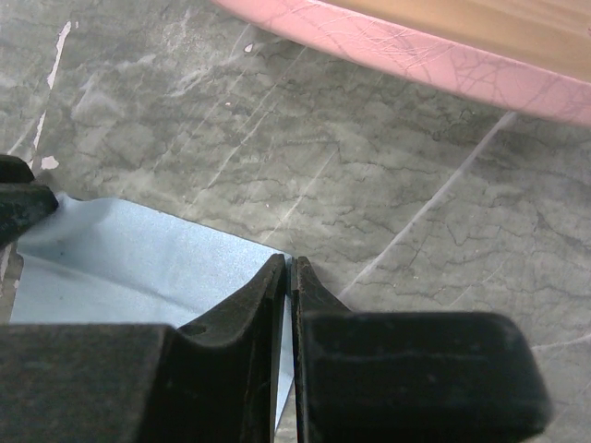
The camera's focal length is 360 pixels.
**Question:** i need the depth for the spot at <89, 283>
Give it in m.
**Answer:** 0.17

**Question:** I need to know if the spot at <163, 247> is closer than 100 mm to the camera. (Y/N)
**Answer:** N

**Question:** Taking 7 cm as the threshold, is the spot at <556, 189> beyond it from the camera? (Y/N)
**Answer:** Y

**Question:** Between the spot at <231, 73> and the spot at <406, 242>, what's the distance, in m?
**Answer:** 0.10

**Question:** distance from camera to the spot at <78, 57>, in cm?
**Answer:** 16

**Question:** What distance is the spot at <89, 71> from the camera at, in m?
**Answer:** 0.16

